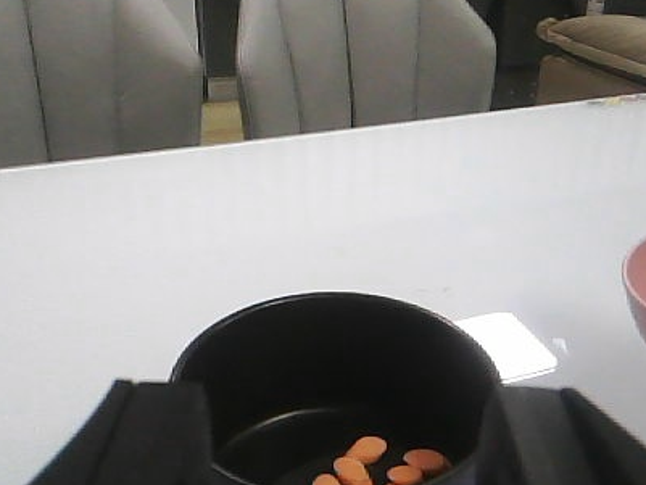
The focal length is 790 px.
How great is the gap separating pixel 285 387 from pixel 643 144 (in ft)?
2.165

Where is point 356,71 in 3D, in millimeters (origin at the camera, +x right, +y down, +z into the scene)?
(62, -312, 1444)

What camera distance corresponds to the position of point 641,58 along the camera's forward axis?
169.2 cm

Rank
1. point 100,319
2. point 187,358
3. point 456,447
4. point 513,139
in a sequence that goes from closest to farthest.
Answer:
1. point 187,358
2. point 456,447
3. point 100,319
4. point 513,139

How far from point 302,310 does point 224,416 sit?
0.257 ft

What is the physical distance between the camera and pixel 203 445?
0.343 ft

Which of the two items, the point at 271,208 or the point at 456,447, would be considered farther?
the point at 271,208

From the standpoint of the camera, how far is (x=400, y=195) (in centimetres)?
82.0

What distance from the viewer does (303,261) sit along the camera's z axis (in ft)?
2.279

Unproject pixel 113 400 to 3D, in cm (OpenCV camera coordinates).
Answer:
(-2.6, 2.0, 10.0)

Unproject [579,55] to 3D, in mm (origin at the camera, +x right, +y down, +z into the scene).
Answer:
(600, -438, 1847)

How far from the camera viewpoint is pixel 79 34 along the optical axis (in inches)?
50.49

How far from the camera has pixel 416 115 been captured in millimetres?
1466

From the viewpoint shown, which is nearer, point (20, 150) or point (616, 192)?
point (616, 192)

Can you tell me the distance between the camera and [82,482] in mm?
85

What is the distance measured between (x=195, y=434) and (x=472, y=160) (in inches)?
33.04

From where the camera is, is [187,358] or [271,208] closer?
[187,358]

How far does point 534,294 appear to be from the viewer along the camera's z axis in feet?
2.123

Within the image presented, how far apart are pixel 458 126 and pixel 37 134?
0.708m

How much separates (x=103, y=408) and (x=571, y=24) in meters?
1.973

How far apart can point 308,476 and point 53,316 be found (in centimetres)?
26.1

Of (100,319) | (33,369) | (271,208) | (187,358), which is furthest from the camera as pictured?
(271,208)

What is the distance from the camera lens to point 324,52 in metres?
1.409
